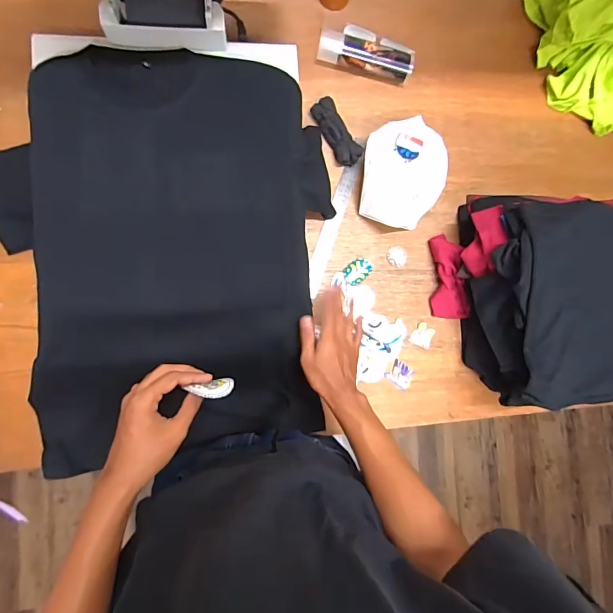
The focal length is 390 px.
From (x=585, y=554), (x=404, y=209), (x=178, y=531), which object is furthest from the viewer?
(x=585, y=554)

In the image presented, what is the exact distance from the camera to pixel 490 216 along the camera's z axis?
662 millimetres

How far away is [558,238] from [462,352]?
0.853 ft

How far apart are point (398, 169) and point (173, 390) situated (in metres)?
0.57

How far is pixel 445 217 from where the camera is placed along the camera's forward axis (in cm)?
76.0

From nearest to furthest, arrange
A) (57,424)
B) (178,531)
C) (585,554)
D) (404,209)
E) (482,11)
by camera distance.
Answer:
(178,531) → (57,424) → (404,209) → (482,11) → (585,554)

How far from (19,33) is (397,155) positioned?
72.4 centimetres

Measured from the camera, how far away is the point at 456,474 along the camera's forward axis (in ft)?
5.14

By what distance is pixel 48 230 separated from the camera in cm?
57.5

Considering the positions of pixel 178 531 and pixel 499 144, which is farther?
pixel 499 144

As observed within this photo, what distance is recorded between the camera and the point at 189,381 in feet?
1.54

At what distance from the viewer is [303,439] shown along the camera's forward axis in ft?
1.90

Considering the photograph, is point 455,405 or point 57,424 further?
point 455,405

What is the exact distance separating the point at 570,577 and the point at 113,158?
223.0cm

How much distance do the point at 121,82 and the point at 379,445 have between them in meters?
0.64

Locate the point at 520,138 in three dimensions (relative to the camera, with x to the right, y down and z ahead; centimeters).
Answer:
(43.9, -34.5, 79.3)

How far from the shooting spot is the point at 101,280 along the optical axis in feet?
2.02

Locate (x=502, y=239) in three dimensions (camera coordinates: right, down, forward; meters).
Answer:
(0.321, -0.110, 0.632)

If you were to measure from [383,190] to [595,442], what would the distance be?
5.398 feet

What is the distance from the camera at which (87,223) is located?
0.59 meters

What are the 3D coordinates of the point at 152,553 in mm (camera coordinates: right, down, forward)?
(-144, 231, 361)

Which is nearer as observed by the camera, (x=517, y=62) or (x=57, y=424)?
(x=57, y=424)

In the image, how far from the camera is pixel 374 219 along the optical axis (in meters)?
0.71
